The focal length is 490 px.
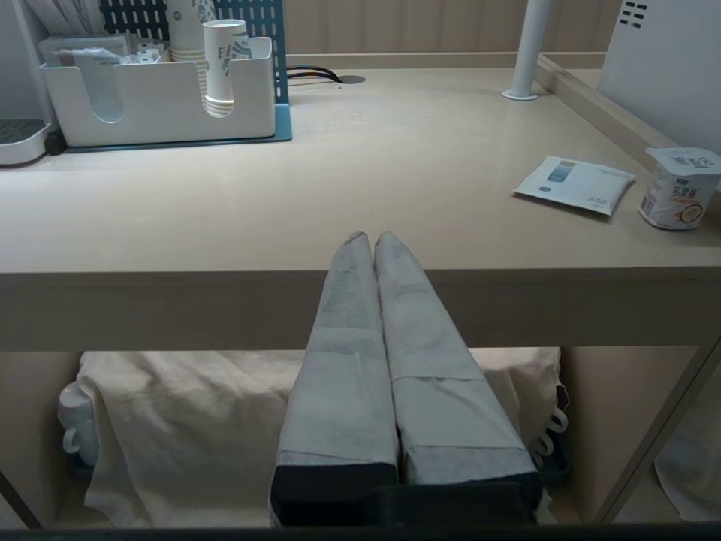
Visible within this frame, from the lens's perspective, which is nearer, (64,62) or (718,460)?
(64,62)

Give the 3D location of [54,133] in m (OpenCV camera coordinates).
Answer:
(-0.398, -0.178, 0.612)

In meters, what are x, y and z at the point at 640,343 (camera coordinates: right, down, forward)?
(0.275, 0.073, 0.499)

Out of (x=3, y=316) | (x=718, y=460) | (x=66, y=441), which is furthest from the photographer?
(x=718, y=460)

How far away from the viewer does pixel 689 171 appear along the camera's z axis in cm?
44.2

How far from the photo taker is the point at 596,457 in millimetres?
702

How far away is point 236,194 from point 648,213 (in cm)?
41.3

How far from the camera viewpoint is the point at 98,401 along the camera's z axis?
0.68m

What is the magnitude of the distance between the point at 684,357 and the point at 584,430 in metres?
0.25

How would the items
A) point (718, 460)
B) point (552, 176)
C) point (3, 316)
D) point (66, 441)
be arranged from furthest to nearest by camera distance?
point (718, 460)
point (66, 441)
point (552, 176)
point (3, 316)

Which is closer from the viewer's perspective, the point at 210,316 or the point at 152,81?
the point at 210,316

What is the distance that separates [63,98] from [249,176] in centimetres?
25.7

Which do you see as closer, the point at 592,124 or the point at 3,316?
the point at 3,316

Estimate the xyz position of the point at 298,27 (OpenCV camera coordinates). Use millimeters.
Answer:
(-119, -461, 929)

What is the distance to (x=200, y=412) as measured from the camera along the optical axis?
70.1 cm

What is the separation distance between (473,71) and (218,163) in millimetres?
578

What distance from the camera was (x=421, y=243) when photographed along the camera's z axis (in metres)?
0.45

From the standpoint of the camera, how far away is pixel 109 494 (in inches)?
27.81

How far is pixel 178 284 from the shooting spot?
1.349 feet

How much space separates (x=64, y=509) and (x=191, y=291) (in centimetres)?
54.8

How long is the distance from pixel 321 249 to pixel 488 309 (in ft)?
0.53

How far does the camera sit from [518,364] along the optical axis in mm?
703

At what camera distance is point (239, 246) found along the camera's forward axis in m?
0.44
